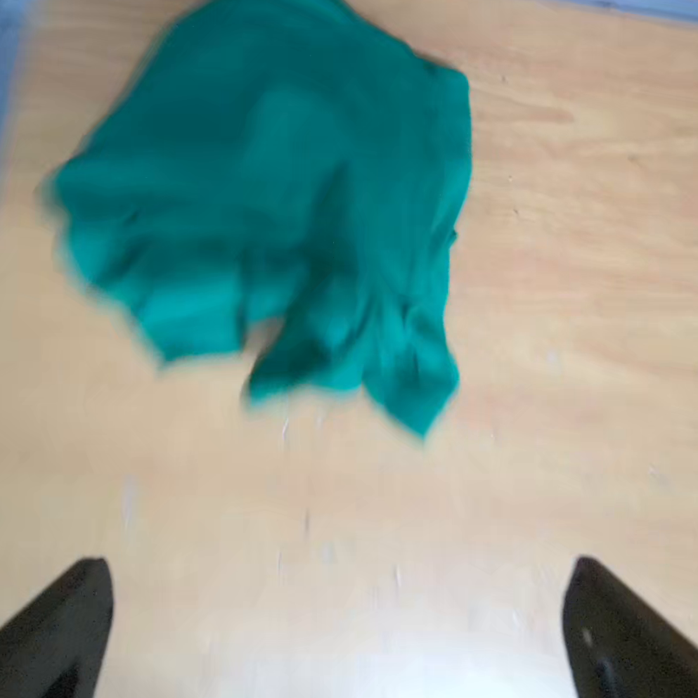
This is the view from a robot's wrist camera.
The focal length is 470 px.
Q1. What's the left/right, up/down, in/out move that gets the jaws onto the cloth at column 280, row 195? Measure in centimetres. Digits only. Use signs: + is left and up and forward.
A1. (1.6, 2.7, 18.8)

